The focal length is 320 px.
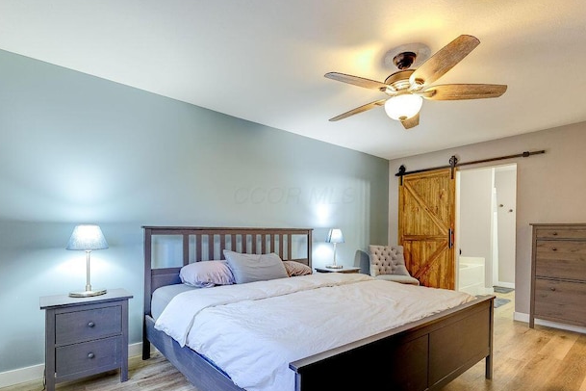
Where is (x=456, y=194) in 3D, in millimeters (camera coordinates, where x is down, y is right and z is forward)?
(-23, 2578, 5062)

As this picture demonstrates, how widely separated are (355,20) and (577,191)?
3781 millimetres

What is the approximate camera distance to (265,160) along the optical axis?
4.22m

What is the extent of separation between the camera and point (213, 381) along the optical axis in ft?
6.43

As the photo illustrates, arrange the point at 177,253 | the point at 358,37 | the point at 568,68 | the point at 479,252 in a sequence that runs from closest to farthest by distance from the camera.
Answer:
the point at 358,37 → the point at 568,68 → the point at 177,253 → the point at 479,252

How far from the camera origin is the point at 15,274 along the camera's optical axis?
99.6 inches

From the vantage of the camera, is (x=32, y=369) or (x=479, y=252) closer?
(x=32, y=369)

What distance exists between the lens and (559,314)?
150 inches

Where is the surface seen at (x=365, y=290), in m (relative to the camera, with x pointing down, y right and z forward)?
(0.85, 0.65, 2.88)

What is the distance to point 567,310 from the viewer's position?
12.3 feet

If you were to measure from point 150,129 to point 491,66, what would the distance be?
3136mm

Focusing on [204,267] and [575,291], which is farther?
[575,291]

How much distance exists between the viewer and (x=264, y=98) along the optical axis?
3328mm

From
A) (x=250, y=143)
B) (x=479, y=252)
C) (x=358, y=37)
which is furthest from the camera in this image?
(x=479, y=252)

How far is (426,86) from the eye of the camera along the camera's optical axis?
2.50 metres

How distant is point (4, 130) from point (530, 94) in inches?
183

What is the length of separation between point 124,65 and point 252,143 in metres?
1.71

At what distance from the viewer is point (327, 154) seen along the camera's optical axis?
502 centimetres

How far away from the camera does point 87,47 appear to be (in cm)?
246

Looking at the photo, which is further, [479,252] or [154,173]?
[479,252]

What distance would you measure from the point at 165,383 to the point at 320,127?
3.25 m

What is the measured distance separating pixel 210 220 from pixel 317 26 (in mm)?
2369

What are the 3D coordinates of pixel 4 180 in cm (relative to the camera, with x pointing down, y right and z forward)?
(-12, -226, 252)
